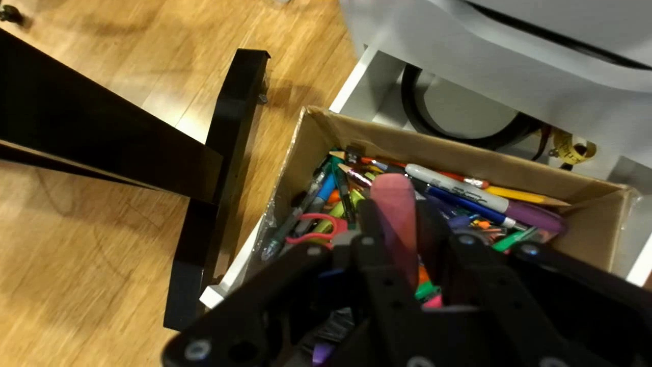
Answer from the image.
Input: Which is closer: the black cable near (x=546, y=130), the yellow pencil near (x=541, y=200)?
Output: yellow pencil
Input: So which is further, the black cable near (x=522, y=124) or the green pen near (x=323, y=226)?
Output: black cable
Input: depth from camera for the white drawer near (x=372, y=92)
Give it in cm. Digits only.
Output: 45.5
